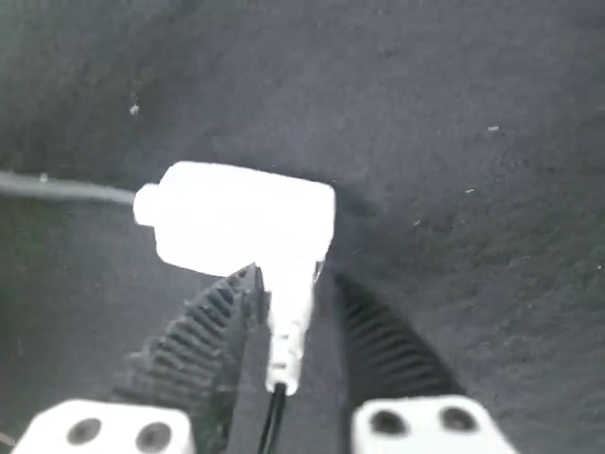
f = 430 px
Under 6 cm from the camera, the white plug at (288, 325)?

Nope.

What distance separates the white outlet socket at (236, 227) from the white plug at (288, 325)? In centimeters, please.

3.3 cm.

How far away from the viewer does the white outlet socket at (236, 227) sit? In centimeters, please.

12.8 cm.

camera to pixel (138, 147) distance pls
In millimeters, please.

133 mm.

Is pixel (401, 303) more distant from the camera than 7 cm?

Yep.

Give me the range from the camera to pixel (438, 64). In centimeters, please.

11.8 cm.

